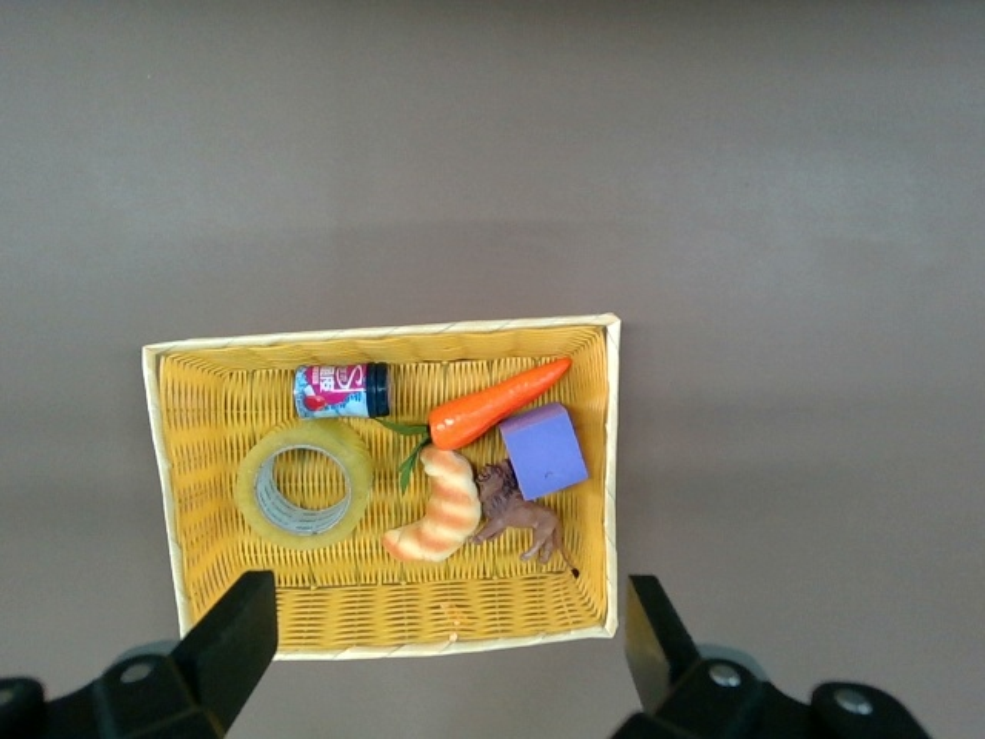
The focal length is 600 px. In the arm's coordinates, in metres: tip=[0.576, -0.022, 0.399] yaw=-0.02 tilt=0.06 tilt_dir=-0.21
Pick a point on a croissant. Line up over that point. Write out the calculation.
Croissant: pixel (428, 539)
Where the gripper would land: (457, 383)
Error right in the image ≈ -0.030 m
Error up in the image ≈ -0.140 m
Image right, in the arm's axes = (cos(yaw), sin(yaw)) = (cos(-0.02), sin(-0.02)) = (1.000, -0.020)
Image up, in the arm's axes = (-sin(yaw), cos(yaw)) = (0.020, 1.000)
Move = error right · image right + error up · image up = -0.030 · (1.000, -0.020) + (-0.140) · (0.020, 1.000) = (-0.033, -0.139) m
New position = tip + move = (0.576, -0.022) + (-0.033, -0.139) = (0.543, -0.161) m
Distance to move = √((-0.033)² + (-0.139)²) = 0.143 m
Lined up already (within 0.02 m)? 0.143 ≥ 0.02, so no
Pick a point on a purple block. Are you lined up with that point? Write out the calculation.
Purple block: pixel (542, 442)
Where the gripper would land: (457, 383)
Error right in the image ≈ 0.072 m
Error up in the image ≈ -0.047 m
Image right, in the arm's axes = (cos(yaw), sin(yaw)) = (cos(-0.02), sin(-0.02)) = (1.000, -0.020)
Image up, in the arm's axes = (-sin(yaw), cos(yaw)) = (0.020, 1.000)
Move = error right · image right + error up · image up = 0.072 · (1.000, -0.020) + (-0.047) · (0.020, 1.000) = (0.071, -0.048) m
New position = tip + move = (0.576, -0.022) + (0.071, -0.048) = (0.647, -0.070) m
Distance to move = √(0.071² + (-0.048)²) = 0.086 m
Lined up (within 0.02 m)? 0.086 ≥ 0.02, so no
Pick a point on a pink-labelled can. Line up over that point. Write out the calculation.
Pink-labelled can: pixel (330, 391)
Where the gripper would land: (457, 383)
Error right in the image ≈ -0.107 m
Error up in the image ≈ 0.003 m
Image right, in the arm's axes = (cos(yaw), sin(yaw)) = (cos(-0.02), sin(-0.02)) = (1.000, -0.020)
Image up, in the arm's axes = (-sin(yaw), cos(yaw)) = (0.020, 1.000)
Move = error right · image right + error up · image up = -0.107 · (1.000, -0.020) + 0.003 · (0.020, 1.000) = (-0.107, 0.005) m
New position = tip + move = (0.576, -0.022) + (-0.107, 0.005) = (0.469, -0.017) m
Distance to move = √((-0.107)² + 0.005²) = 0.107 m
Lined up already (within 0.02 m)? 0.107 ≥ 0.02, so no
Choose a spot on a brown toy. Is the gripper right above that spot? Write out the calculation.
Brown toy: pixel (504, 507)
Where the gripper would land: (457, 383)
Error right in the image ≈ 0.039 m
Error up in the image ≈ -0.113 m
Image right, in the arm's axes = (cos(yaw), sin(yaw)) = (cos(-0.02), sin(-0.02)) = (1.000, -0.020)
Image up, in the arm's axes = (-sin(yaw), cos(yaw)) = (0.020, 1.000)
Move = error right · image right + error up · image up = 0.039 · (1.000, -0.020) + (-0.113) · (0.020, 1.000) = (0.037, -0.114) m
New position = tip + move = (0.576, -0.022) + (0.037, -0.114) = (0.613, -0.136) m
Distance to move = √(0.037² + (-0.114)²) = 0.120 m
Lined up (within 0.02 m)? 0.120 ≥ 0.02, so no
